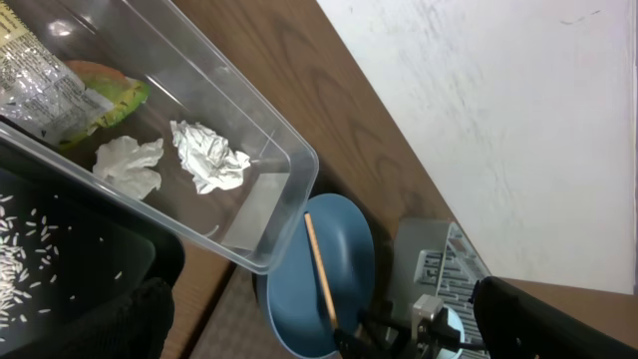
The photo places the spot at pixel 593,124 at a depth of 50.0 centimetres.
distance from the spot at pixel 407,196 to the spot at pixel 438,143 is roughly 12.7 centimetres
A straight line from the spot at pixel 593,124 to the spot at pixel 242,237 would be 55.2 centimetres long.
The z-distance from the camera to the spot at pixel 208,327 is 33.6 centimetres.
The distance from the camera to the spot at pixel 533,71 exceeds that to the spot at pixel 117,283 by 18.7 centimetres.
